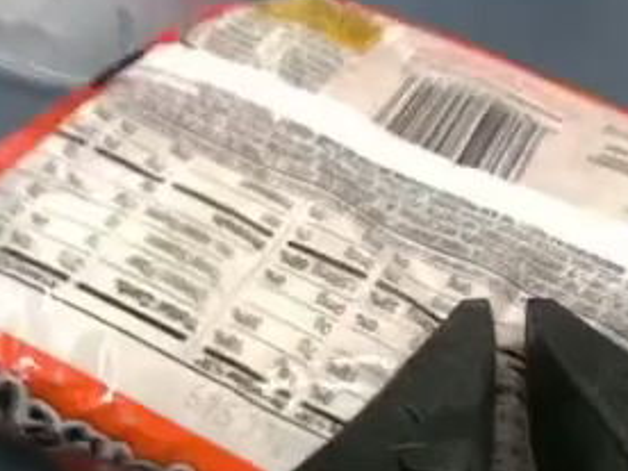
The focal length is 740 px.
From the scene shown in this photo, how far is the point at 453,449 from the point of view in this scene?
63 millimetres

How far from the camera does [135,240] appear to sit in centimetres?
11.9

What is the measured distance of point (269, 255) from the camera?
0.387 feet

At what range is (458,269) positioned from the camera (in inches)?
4.55

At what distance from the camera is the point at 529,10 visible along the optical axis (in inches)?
8.58

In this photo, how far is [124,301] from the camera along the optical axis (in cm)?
11.3

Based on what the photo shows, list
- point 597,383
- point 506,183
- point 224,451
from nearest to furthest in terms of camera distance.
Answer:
point 597,383 → point 224,451 → point 506,183

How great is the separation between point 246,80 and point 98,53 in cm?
6.7

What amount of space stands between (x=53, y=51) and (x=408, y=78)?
9.4cm

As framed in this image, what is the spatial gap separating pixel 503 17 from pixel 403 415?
17.4 centimetres

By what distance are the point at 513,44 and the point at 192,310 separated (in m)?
0.138

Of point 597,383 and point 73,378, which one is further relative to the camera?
point 73,378

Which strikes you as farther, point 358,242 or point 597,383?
point 358,242

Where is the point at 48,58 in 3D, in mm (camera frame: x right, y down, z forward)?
(-62, -42, 186)

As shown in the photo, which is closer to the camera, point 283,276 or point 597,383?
point 597,383

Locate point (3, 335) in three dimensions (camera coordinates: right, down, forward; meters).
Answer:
(-0.042, 0.014, 0.111)

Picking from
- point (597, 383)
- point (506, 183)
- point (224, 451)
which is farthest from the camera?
point (506, 183)

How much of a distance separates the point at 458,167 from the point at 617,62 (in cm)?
10.9

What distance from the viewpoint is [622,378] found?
7.5 centimetres

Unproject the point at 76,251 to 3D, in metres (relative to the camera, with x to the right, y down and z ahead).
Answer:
(-0.035, 0.002, 0.118)

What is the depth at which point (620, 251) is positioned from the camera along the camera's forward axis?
11.7 cm

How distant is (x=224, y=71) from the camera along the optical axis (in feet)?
0.452
